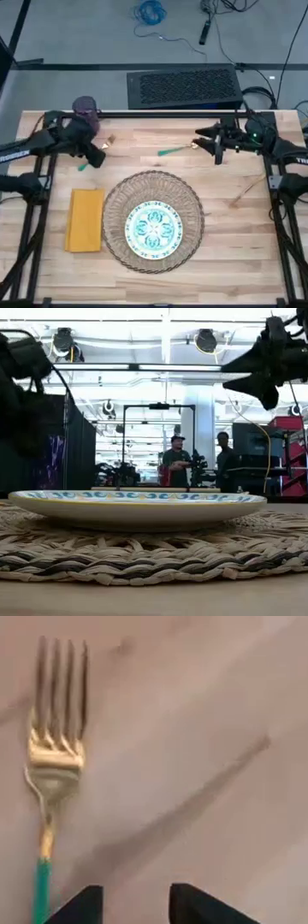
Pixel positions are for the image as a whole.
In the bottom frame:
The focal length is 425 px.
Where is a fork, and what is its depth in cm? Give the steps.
Position in the image: (51, 764)
Edges: (28, 783), (77, 787)
Size in pixels = √((77 − 28)² + (787 − 783)²) = 49 px
Actual size ≈ 2.2 cm
Depth = focal length × actual size ÷ size in pixels = 425 × 2.2 ÷ 49 = 19.1 cm
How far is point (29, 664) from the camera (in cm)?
19.8
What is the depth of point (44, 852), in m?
0.182
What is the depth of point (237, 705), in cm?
20.8
